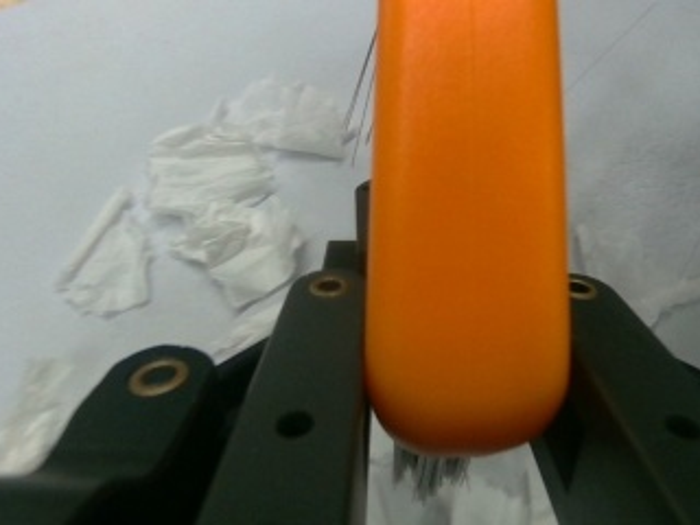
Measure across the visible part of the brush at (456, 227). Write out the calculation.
Actual size ≈ 2.7 cm
Opposite edges: (370, 227), (565, 227)
Apparent size = 565 - 370 = 195 px
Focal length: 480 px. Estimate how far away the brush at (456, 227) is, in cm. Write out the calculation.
Depth = focal length · actual size / apparent size = 480 · 2.7 / 195 = 6.6 cm
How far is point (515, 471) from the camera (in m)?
0.14
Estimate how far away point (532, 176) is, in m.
0.07
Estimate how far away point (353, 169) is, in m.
0.22
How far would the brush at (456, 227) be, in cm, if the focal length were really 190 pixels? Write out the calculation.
Depth = focal length · actual size / apparent size = 190 · 2.7 / 195 = 2.6 cm
